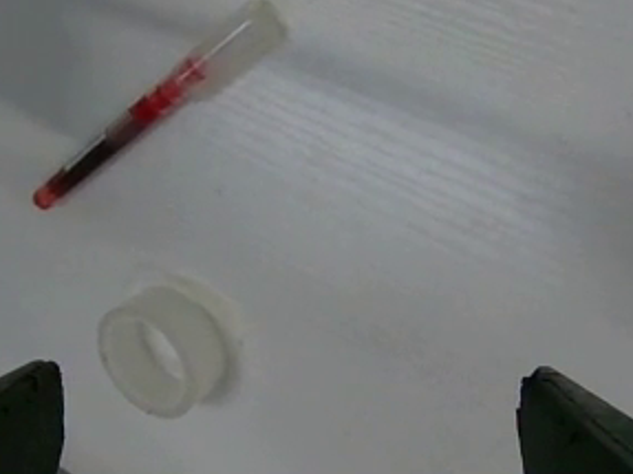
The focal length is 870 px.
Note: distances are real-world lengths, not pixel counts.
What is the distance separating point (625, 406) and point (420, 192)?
0.299 feet

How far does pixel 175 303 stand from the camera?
1.131 ft

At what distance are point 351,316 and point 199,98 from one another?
92mm

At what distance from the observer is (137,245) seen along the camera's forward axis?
1.137ft

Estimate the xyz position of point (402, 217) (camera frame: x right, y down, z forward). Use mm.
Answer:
(27, -6, 278)

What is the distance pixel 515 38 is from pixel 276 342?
0.15 m

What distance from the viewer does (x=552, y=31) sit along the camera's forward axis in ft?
0.76

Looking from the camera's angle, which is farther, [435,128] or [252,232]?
[252,232]

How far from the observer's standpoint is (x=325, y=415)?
1.081 ft

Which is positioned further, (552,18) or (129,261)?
(129,261)

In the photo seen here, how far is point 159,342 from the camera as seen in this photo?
36.3 centimetres

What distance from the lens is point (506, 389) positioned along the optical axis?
28.2 centimetres

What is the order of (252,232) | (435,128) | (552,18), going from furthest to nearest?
(252,232) → (435,128) → (552,18)

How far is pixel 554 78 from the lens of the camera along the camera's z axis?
0.24 m

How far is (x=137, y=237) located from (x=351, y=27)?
0.433ft

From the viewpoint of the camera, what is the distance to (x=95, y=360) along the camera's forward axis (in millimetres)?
390

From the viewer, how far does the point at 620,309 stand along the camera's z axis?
0.825 ft

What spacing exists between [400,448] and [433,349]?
48 mm

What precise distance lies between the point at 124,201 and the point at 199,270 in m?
0.04

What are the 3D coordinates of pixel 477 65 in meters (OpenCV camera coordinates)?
(0.045, -0.048, 0.246)

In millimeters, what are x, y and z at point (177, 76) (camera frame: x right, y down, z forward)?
(-47, -54, 295)

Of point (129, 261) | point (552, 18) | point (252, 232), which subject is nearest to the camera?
point (552, 18)

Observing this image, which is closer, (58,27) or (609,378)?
(609,378)
